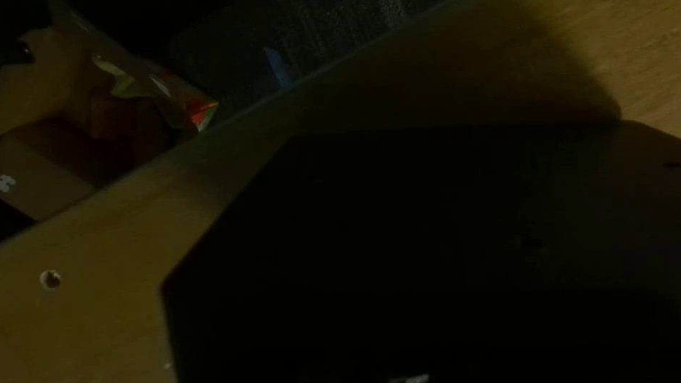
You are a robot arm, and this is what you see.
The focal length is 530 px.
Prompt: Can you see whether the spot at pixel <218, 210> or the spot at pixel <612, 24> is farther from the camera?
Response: spot at pixel <218, 210>

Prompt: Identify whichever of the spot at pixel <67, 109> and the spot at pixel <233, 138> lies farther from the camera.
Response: spot at pixel <67, 109>

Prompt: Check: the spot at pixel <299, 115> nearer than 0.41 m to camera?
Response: Yes

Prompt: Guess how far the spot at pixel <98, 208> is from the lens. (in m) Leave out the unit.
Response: 0.243

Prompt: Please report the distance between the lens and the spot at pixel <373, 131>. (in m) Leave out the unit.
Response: 0.217

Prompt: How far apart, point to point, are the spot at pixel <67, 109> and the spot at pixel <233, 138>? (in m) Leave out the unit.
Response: 1.087

